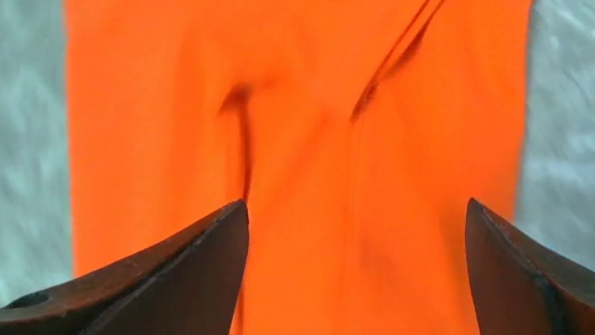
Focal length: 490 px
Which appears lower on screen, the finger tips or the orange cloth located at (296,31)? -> The finger tips.
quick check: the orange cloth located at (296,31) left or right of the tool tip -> Left.
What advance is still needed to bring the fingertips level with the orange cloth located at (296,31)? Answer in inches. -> Around 4.3 in.
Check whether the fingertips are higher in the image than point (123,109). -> No.
